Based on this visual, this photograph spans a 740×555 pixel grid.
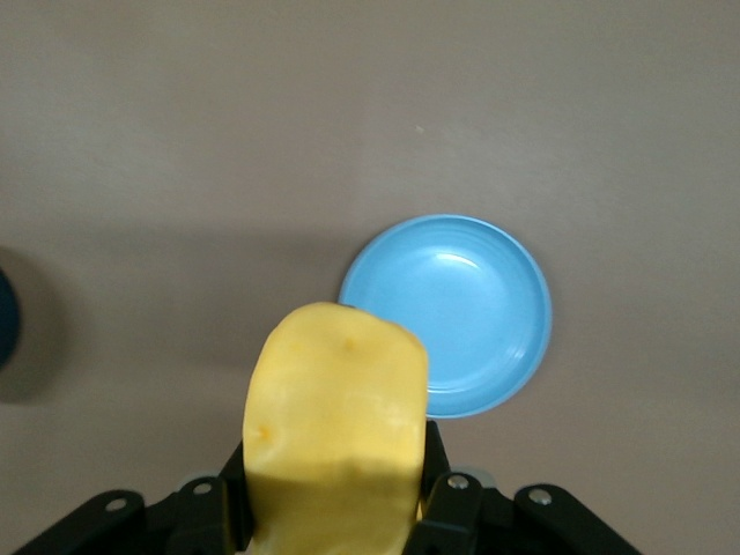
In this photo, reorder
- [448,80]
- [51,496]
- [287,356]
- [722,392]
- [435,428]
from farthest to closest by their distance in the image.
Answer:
[51,496]
[722,392]
[448,80]
[435,428]
[287,356]

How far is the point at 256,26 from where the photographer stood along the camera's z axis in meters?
0.408

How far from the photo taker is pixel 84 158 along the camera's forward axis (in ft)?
1.437

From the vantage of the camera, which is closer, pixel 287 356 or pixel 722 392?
pixel 287 356

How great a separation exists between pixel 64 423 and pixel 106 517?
487 millimetres

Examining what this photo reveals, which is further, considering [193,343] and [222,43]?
[193,343]

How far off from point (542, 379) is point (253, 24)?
17.21 inches

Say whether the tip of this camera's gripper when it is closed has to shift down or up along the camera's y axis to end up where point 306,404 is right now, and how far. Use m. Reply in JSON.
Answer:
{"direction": "up", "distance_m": 0.026}

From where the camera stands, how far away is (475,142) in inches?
16.26

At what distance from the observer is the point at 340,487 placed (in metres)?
0.119

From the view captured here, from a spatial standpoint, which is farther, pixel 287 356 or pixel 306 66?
pixel 306 66

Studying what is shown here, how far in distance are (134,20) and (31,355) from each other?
1.181ft

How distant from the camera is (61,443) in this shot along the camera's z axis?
490mm

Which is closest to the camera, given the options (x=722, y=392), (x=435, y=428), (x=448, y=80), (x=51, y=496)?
(x=435, y=428)

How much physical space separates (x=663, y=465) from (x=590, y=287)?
203 millimetres

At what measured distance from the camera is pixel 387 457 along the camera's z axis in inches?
4.70

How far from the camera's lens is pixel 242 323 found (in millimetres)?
455

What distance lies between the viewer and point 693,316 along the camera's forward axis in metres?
0.426

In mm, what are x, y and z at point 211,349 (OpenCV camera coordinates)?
(-167, 73, 462)

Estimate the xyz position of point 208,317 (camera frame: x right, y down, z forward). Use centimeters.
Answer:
(-16.8, 3.9, 45.6)

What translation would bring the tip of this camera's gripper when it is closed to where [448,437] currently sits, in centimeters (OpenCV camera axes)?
(8.8, 10.4, 29.6)

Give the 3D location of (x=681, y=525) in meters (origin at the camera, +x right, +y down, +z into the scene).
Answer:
(0.320, 0.255, 0.460)

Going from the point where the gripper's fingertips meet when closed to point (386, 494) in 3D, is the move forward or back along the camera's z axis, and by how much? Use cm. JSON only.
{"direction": "back", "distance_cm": 4.4}

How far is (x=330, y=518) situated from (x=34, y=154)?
49.4cm

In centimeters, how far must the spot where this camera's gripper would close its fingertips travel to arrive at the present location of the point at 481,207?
30.9

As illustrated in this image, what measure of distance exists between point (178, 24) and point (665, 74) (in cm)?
44.4

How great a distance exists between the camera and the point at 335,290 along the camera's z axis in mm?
443
